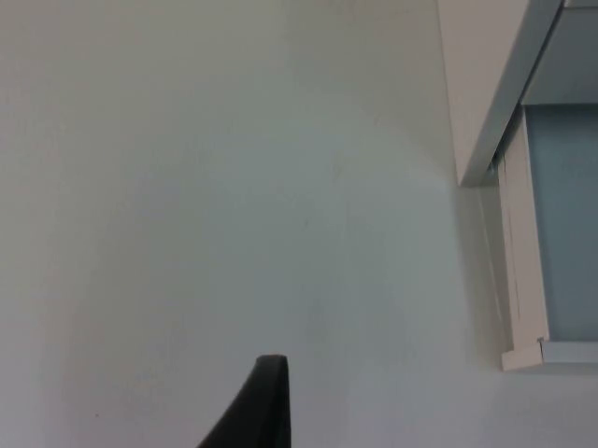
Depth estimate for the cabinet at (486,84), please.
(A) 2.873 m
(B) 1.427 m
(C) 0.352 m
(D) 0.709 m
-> C
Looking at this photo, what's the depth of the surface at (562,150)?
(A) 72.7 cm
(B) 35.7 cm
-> B
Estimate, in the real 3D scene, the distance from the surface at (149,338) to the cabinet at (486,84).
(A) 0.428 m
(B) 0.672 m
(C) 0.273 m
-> C
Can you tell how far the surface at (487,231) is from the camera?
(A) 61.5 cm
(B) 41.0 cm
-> B
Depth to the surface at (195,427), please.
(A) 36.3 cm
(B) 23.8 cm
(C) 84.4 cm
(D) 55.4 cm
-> A
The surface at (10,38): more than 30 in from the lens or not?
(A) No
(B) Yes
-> A
